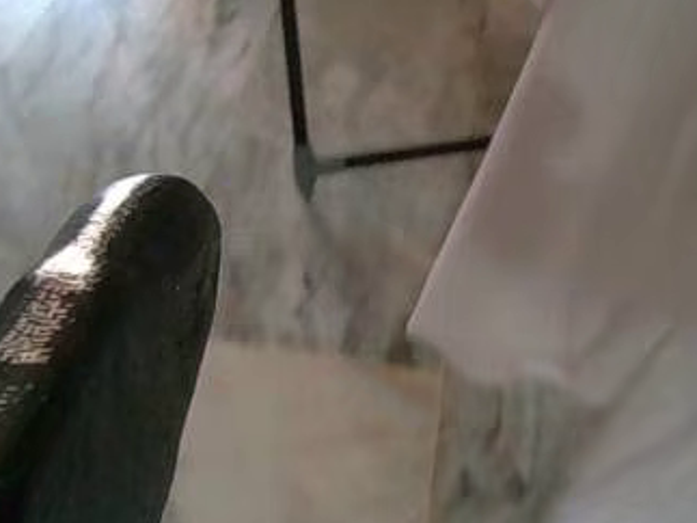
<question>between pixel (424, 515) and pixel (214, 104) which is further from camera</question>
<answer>Pixel (214, 104), it's more distant.</answer>
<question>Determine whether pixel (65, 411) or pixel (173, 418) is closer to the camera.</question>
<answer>Pixel (65, 411) is in front.</answer>
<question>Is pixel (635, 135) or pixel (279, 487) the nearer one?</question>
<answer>Pixel (635, 135) is in front.</answer>
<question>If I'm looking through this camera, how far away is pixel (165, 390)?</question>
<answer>About 8.8 centimetres from the camera.</answer>
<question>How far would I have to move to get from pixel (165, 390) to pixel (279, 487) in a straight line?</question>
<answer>That's roughly 75.1 centimetres.</answer>
